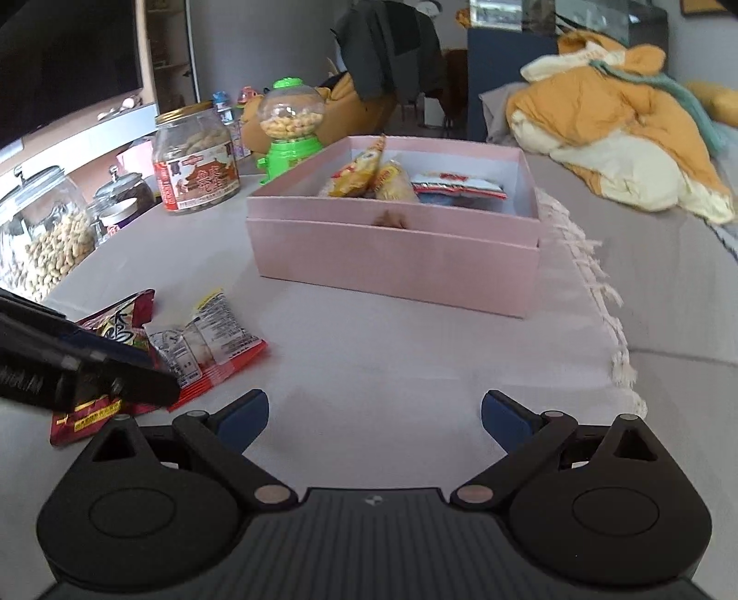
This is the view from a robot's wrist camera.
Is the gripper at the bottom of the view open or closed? Open
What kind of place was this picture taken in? A room in a home
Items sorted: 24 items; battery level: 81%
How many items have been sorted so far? So far, 24 items have been sorted.
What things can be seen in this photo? Snack packets, pink box, jars, green-based dispenser, bedding, gripper
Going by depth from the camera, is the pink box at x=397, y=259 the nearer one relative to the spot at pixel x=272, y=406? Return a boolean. False
